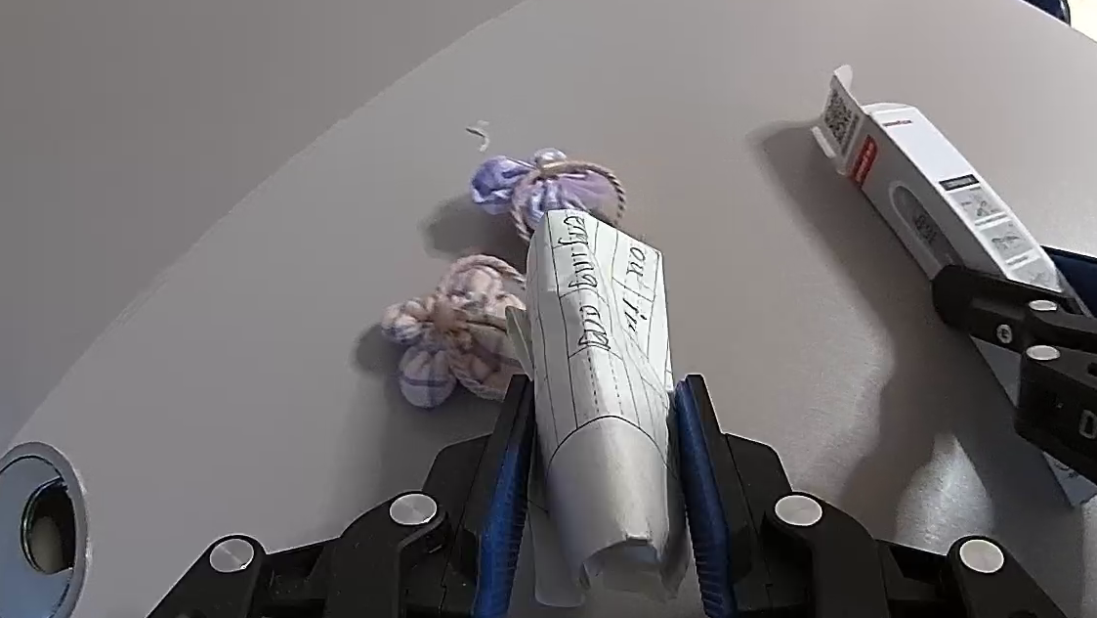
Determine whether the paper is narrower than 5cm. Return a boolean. True
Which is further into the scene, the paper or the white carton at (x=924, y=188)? white carton
